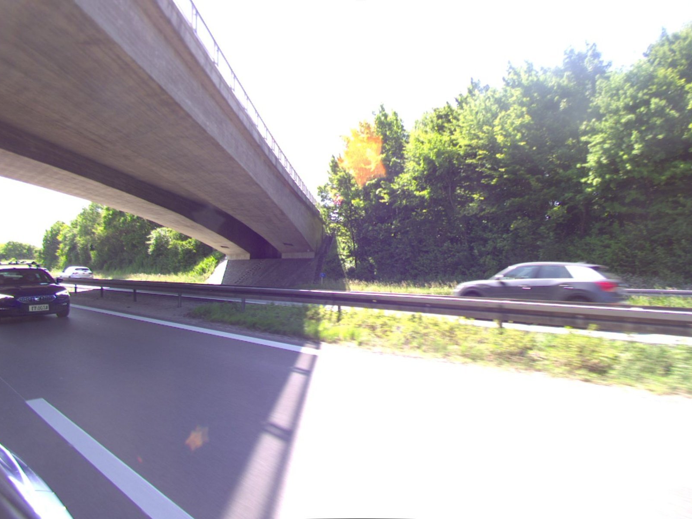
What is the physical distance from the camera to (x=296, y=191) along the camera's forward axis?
34329mm

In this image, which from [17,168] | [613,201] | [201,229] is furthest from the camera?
[201,229]

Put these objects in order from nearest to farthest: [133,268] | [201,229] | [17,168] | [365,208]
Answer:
[17,168] < [365,208] < [201,229] < [133,268]

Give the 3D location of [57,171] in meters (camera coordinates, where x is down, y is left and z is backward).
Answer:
(-4.38, 14.75, -22.70)

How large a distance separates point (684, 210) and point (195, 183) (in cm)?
2620

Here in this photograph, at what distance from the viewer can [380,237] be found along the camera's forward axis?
3648 centimetres

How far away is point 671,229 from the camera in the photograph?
73.5 feet

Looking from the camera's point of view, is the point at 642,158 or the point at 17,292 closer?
the point at 17,292

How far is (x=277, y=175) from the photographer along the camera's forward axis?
2790 cm

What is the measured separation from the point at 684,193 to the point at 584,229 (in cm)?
684

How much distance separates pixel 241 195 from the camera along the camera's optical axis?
2596 centimetres

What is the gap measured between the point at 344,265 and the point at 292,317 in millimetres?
33115

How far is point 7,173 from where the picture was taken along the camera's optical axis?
75.8 ft

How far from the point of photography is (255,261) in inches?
2189

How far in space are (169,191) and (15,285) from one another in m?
20.0

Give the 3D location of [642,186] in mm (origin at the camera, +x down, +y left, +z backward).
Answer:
(-4365, -18225, -25794)

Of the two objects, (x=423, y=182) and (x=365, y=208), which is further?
(x=365, y=208)

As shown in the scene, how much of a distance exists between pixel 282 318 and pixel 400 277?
1025 inches

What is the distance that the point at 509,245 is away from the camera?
29163 millimetres

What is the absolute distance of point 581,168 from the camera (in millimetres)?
25435

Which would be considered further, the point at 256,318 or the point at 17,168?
the point at 17,168

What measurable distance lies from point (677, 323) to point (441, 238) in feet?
96.2

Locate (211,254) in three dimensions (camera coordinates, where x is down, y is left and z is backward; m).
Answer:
(-0.69, 20.08, -65.39)
